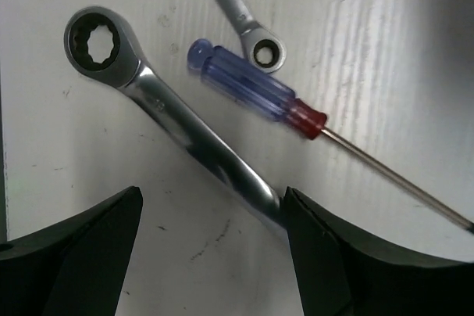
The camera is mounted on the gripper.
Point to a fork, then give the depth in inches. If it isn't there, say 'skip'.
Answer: skip
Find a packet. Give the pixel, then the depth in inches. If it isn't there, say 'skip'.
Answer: skip
Checking alignment with the small wrench @ (244, 16): does the arm go left or right? If it isn't there, say 'skip'.
Answer: right
Operator question: is the large silver wrench @ (170, 117) on the right of the gripper? If it isn't there, say 'skip'.
Answer: no
